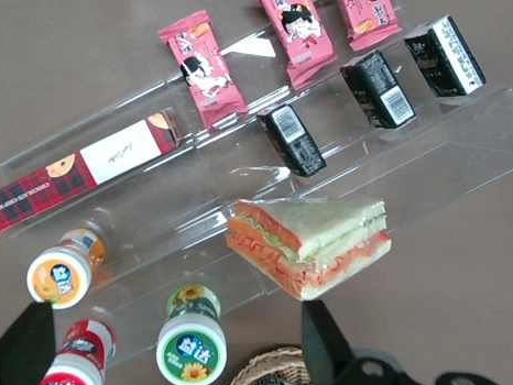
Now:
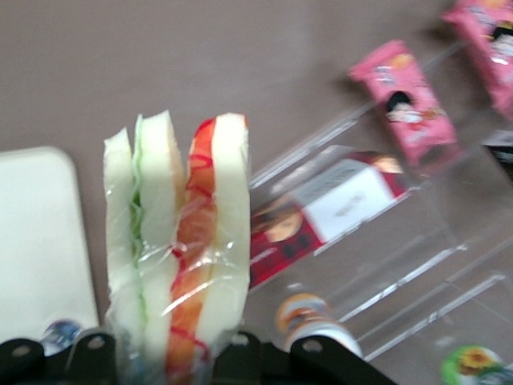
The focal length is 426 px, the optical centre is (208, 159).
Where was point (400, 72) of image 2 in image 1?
[198, 39]
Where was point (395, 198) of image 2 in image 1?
[164, 151]
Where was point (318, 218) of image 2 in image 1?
[89, 161]
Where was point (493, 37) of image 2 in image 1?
[290, 19]
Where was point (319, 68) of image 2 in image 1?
[148, 31]
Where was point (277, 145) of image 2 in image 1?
[102, 99]
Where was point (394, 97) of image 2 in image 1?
[190, 62]
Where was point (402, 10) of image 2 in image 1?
out of view
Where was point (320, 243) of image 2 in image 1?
[92, 184]
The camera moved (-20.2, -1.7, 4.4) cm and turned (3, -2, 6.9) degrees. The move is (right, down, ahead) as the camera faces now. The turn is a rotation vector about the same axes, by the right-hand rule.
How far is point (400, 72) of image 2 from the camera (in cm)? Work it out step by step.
In image 1: (198, 39)
Lens distortion: small
Corrected for the turn = (198, 39) rotated by (-3, 2, -6.9) degrees = (200, 64)
Parallax in x = 200 - 400 = -200 px
Pixels from centre = 200 - 208 = -8 px
Depth = (focal length * move right - pixels from centre * move ahead) / parallax = (426 * (-20.2) - (-8) * 4.4) / (-200) = (-8605.2 - (-35.2)) / (-200) = -8570 / (-200) = 42.9 cm
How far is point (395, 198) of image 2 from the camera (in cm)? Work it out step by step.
In image 1: (164, 151)
Lens distortion: small
Corrected for the turn = (164, 151) rotated by (-3, 2, -6.9) degrees = (180, 178)
Parallax in x = 180 - 395 = -215 px
Pixels from centre = 180 - 208 = -28 px
Depth = (focal length * move right - pixels from centre * move ahead) / parallax = (426 * (-20.2) - (-28) * 4.4) / (-215) = (-8605.2 - (-123.2)) / (-215) = -8482 / (-215) = 39.5 cm
